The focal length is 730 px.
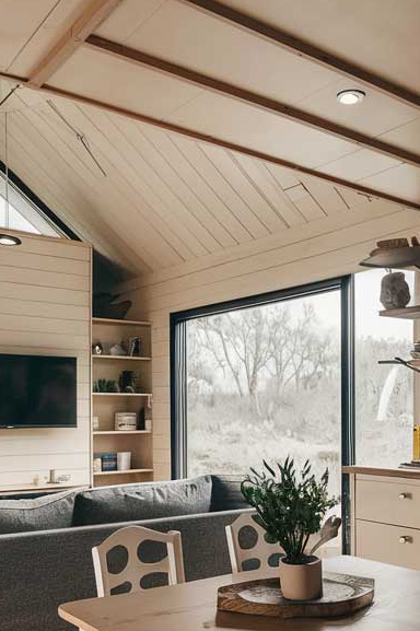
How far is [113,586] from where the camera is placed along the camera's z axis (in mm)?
2199

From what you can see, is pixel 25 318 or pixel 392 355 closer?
pixel 392 355

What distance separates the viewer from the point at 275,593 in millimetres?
1796

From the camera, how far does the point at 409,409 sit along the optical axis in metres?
4.19

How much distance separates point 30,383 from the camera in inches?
243

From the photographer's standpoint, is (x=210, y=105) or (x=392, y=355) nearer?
(x=210, y=105)

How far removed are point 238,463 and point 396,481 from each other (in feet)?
8.10

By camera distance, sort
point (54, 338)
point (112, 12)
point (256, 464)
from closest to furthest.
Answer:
point (112, 12) < point (256, 464) < point (54, 338)

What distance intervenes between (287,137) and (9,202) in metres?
4.44

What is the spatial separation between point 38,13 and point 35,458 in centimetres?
447

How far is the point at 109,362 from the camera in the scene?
688cm

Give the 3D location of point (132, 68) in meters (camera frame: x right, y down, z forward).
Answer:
(-0.25, -0.80, 2.60)

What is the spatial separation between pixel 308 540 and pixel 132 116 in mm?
1861

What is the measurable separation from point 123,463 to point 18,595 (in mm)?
3712

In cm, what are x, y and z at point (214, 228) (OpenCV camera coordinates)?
(4, -64, 572)

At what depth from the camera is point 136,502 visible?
3.46 m

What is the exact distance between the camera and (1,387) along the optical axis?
6.01 meters

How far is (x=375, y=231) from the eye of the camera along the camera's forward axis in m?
4.48

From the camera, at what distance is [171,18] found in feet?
7.50

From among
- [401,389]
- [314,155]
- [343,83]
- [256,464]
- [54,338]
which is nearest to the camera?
[343,83]

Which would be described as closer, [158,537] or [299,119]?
[158,537]

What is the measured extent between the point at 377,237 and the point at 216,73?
2.10m

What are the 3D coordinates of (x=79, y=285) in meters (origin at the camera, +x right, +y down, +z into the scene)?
(-1.14, -0.24, 6.62)
